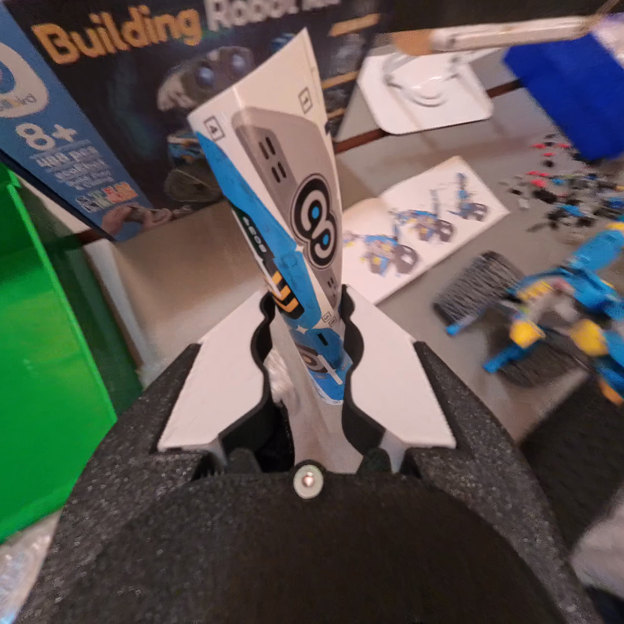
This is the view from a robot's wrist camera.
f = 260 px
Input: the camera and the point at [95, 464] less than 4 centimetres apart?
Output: No.
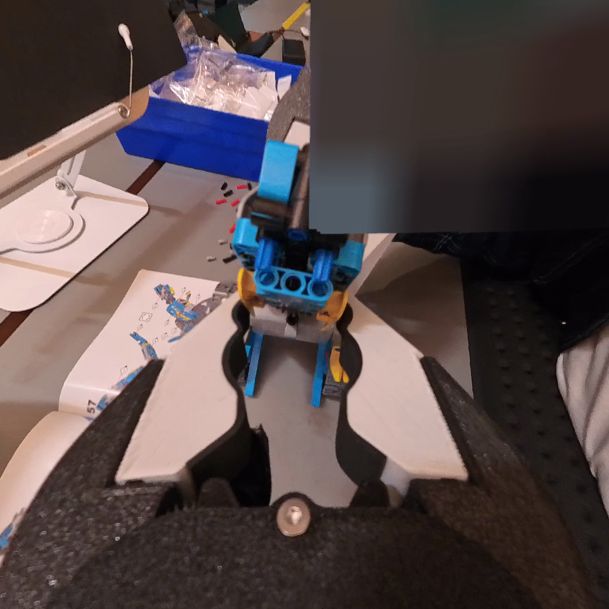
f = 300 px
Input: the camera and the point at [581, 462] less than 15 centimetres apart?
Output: No.
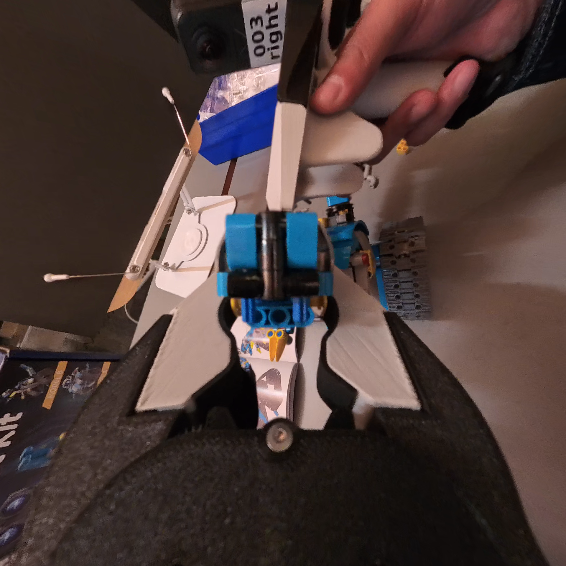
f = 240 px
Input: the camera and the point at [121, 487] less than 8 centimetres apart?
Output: Yes.
